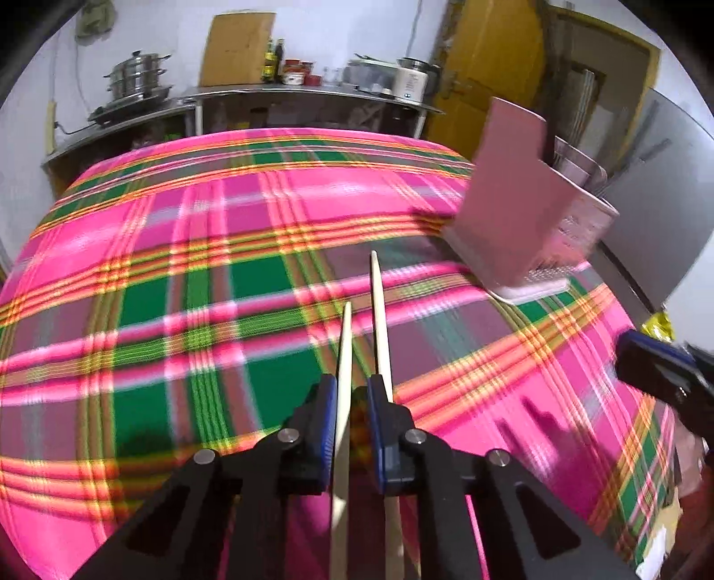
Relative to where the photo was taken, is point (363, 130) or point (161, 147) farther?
point (363, 130)

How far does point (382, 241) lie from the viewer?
0.21 metres

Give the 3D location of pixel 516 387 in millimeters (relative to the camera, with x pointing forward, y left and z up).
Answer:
(146, -101, -47)

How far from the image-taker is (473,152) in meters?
1.42

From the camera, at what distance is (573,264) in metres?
0.21

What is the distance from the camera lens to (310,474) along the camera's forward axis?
6.5 cm

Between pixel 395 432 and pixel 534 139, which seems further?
pixel 534 139

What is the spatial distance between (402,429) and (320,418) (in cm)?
2.7

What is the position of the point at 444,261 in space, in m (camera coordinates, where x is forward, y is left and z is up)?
(0.209, -0.072, 0.040)

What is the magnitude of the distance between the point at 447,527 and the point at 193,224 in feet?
0.77

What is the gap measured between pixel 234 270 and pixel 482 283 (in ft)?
0.61

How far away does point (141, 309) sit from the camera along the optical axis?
13.0cm

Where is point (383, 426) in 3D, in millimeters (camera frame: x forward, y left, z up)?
(81, -9, -36)

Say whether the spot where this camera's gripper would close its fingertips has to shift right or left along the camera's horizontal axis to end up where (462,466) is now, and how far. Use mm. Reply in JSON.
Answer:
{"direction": "right", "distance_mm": 32}

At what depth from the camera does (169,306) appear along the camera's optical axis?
0.14 m

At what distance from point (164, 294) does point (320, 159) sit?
0.822ft

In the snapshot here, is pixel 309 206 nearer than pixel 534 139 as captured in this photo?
No

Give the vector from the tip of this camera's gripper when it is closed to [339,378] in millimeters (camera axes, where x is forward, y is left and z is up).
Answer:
(-11, 6, 5)

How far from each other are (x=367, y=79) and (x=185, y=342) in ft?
4.92

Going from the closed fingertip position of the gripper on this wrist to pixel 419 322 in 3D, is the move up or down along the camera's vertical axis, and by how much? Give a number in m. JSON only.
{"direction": "up", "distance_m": 0.028}

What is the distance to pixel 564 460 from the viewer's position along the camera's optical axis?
11.6 cm

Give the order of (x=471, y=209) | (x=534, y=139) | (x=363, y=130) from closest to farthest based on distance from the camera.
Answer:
(x=534, y=139) → (x=471, y=209) → (x=363, y=130)

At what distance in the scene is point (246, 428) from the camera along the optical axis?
0.11m

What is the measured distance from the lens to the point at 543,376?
0.15m

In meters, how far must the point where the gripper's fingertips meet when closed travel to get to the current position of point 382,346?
0.02

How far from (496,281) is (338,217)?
0.456 feet

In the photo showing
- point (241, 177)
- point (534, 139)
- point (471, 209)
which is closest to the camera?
point (534, 139)
